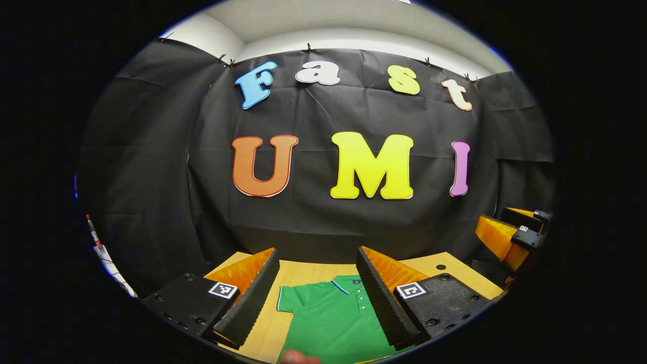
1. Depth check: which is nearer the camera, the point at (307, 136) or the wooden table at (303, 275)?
wooden table at (303, 275)
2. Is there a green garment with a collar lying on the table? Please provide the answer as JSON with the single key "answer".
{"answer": "yes"}
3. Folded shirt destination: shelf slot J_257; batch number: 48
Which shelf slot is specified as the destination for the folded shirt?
Shelf slot J_257
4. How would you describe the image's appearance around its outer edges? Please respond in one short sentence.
The edges are black, as the wide-angle view forms a rounded image surrounded by darkness.
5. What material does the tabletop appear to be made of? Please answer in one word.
Wood
